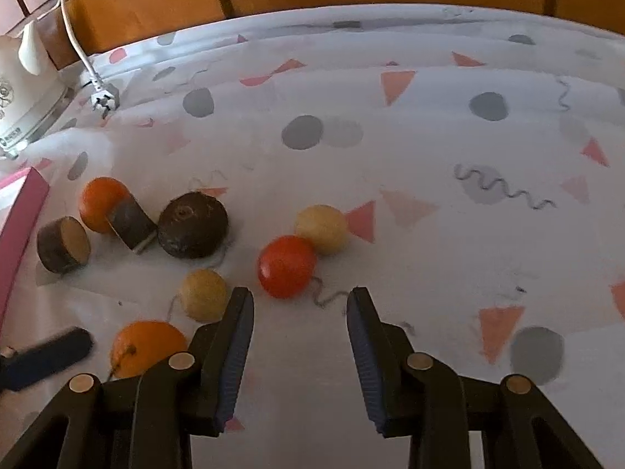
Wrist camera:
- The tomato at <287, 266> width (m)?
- Approx. 0.027 m
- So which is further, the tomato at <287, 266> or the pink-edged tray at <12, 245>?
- The pink-edged tray
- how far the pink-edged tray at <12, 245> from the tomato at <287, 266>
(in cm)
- Approx. 24.2 cm
